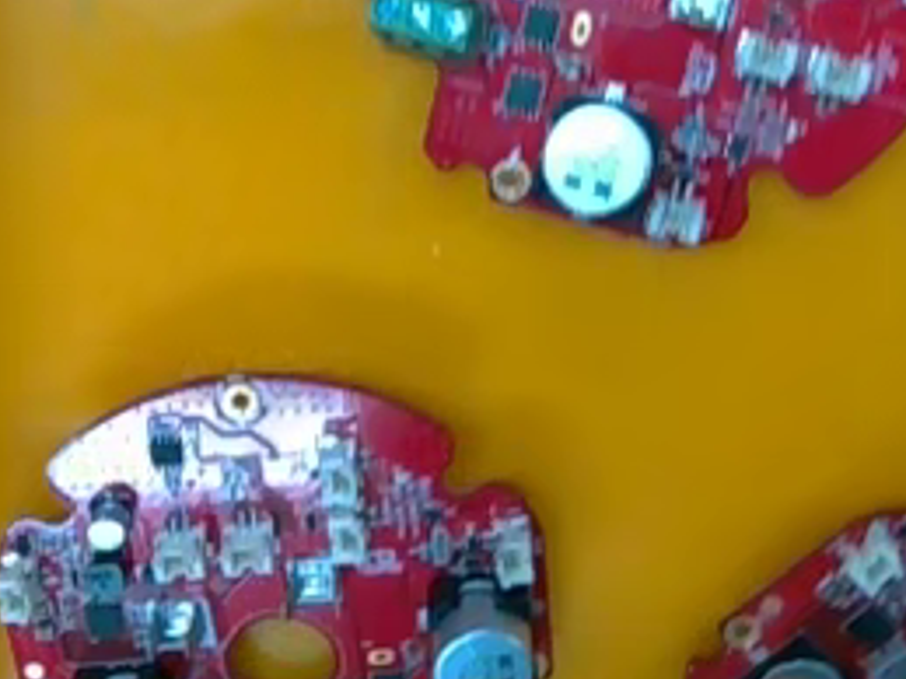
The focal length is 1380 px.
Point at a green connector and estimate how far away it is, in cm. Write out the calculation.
Location: (435, 22)
Edges: (371, 1), (480, 38)
Size in pixels = √((480 − 371)² + (38 − 1)²) = 115 px
True size ≈ 1.7 cm
Depth = focal length × true size ÷ size in pixels = 1380 × 1.7 ÷ 115 = 20.4 cm
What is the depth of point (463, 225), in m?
0.23
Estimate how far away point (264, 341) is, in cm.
23.0
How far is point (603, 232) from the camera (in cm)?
22.4
